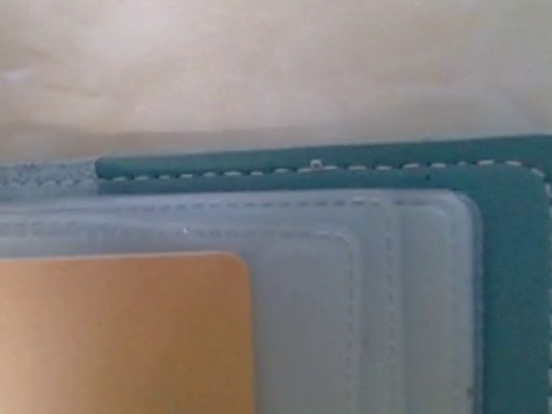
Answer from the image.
> does the point at (431, 238) exceed 100 millimetres in distance from the camera
Write 1 for yes and 0 for no.
0
> Find the distance between the card holder at (520, 269) and the camera. [mm] Leave out the unit.
82
> Distance between the point at (291, 115) and the card holder at (520, 269) please
[mm] Leave out the unit.
31
> Along the viewing direction, how far away is the point at (209, 95) (mm)? Leave out the unit.
90
> Camera distance of the point at (182, 285) (mm)? Leave out the unit.
87
> Let me check the distance from the point at (182, 285) to the point at (108, 37). [mm] Leave out the unit.
34
> Between the point at (431, 238) and the point at (209, 95), how far is it (mm)? Leave out the unit.
32
